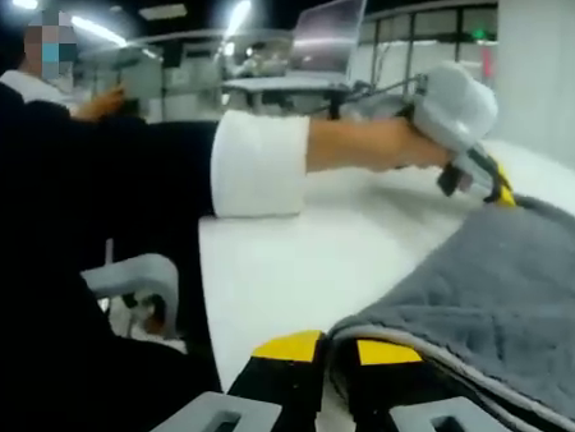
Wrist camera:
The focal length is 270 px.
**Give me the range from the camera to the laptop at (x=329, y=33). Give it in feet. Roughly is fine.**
2 ft

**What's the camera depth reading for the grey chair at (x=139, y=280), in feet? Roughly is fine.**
1 ft

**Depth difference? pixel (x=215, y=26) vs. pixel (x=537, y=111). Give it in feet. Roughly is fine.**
8 ft

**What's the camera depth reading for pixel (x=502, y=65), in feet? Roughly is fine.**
6 ft

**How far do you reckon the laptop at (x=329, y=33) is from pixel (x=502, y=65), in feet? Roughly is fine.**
9 ft

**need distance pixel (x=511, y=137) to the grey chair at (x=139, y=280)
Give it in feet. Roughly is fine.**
11 ft

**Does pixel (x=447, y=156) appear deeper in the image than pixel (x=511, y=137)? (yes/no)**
no

